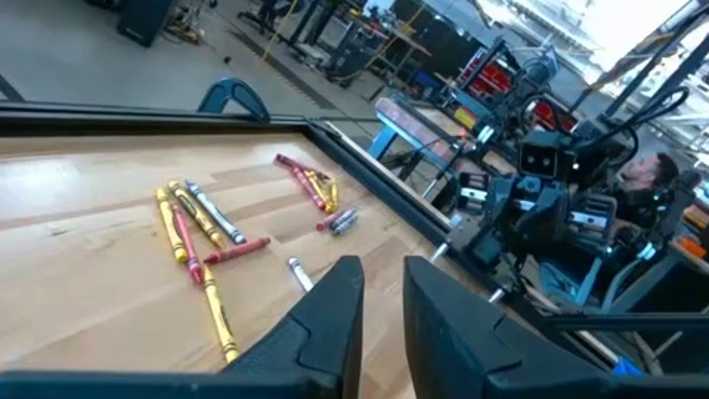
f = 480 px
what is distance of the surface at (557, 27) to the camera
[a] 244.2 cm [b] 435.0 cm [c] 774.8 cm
[b] 435.0 cm
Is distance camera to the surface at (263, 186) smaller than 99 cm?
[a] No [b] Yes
[b] Yes
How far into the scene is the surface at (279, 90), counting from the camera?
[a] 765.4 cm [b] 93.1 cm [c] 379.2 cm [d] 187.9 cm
[c] 379.2 cm
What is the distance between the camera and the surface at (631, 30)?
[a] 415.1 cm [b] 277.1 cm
[a] 415.1 cm
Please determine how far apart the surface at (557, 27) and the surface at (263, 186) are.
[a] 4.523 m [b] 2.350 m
[a] 4.523 m
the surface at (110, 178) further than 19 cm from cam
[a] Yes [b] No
[a] Yes
